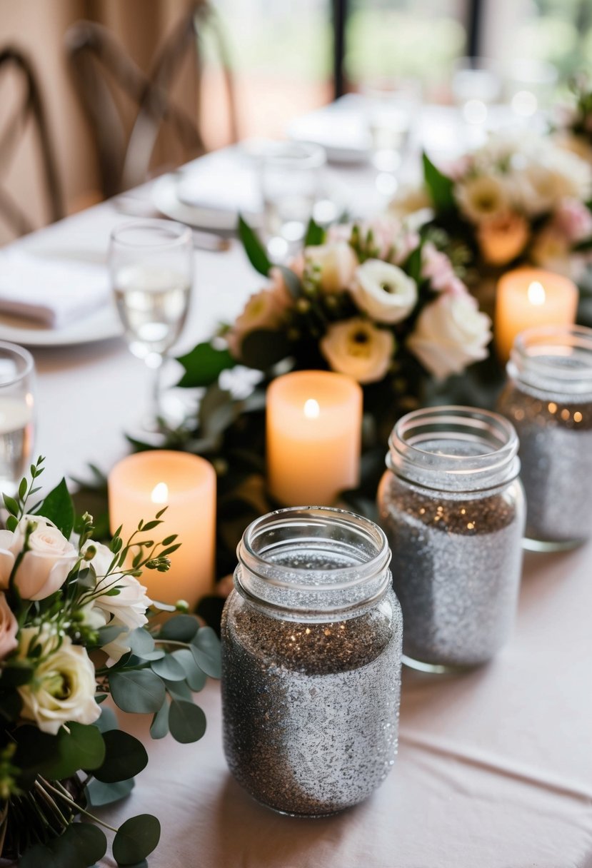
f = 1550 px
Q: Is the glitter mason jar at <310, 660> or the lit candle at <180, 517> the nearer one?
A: The glitter mason jar
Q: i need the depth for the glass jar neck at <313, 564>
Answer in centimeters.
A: 80.5 cm
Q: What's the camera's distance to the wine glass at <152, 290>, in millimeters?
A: 1085 mm
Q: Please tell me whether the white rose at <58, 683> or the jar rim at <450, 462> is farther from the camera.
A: The jar rim
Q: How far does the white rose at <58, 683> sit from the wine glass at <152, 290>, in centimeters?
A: 46.5 cm
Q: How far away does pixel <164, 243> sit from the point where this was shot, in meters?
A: 1.077 m
